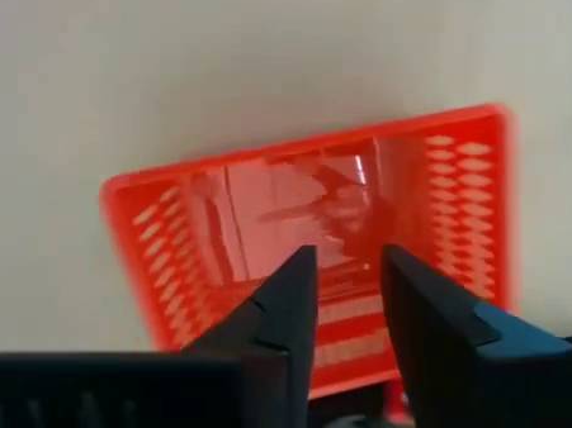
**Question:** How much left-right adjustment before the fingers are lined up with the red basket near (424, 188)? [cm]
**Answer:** 4.2 centimetres right.

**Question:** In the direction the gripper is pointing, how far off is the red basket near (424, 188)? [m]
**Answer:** 0.106 metres.

